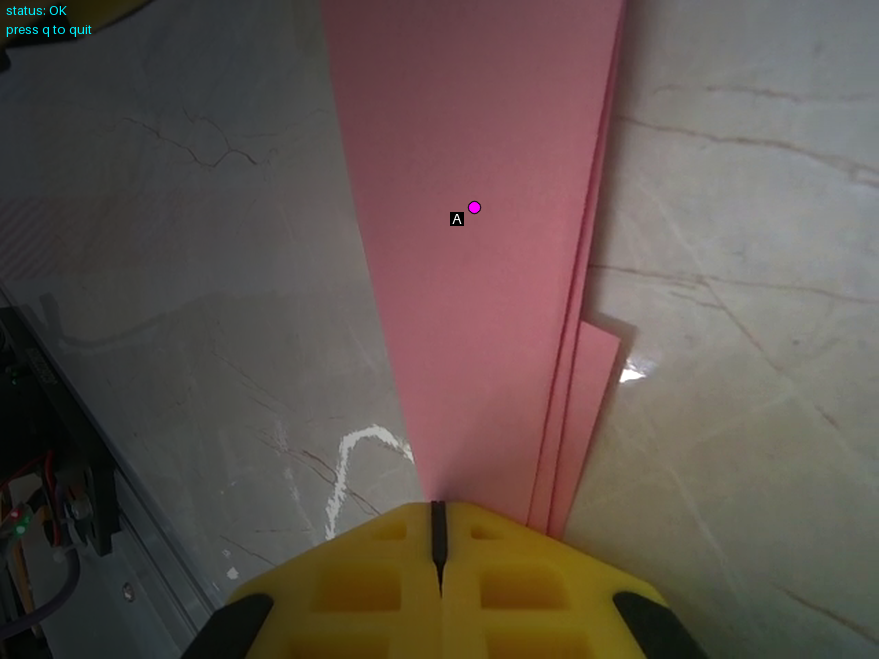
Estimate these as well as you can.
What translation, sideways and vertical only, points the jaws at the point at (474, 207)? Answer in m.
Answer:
Right: 0.004 m; up: 0.055 m
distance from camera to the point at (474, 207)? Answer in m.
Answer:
About 0.073 m
